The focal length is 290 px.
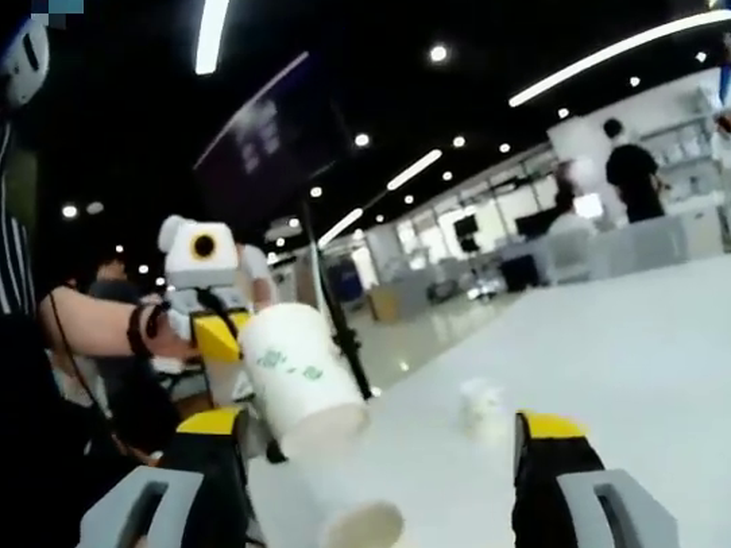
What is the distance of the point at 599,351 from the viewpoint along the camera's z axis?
41.1cm

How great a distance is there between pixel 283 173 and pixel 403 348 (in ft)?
11.21

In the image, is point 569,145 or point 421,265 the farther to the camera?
point 421,265

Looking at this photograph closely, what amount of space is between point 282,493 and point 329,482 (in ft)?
0.28

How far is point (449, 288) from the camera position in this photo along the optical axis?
5.41 m

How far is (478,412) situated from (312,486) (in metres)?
0.29

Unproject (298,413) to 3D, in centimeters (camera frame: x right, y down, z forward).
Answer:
(-3.5, 7.2, 13.3)

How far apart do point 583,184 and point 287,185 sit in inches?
124.94

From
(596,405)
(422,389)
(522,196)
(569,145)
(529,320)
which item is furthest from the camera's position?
(522,196)

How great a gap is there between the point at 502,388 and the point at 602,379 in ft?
0.66

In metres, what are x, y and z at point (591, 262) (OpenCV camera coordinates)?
(0.889, -0.058, 0.874)

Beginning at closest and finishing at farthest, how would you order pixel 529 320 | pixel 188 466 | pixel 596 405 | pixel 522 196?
pixel 188 466
pixel 596 405
pixel 529 320
pixel 522 196

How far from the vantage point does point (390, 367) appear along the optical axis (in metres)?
3.18

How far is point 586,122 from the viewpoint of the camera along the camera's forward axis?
10.301 ft

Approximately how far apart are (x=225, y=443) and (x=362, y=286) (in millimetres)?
5331

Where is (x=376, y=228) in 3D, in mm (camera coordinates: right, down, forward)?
(222, -886, 5563)

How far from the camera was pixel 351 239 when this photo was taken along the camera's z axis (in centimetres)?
563.5

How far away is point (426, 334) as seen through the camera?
4.03 meters

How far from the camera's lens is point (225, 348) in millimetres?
176

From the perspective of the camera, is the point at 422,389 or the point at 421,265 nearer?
the point at 422,389

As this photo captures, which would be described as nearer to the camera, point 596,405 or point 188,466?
point 188,466

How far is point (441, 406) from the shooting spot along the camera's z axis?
49.9 centimetres

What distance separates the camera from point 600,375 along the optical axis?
0.34 meters
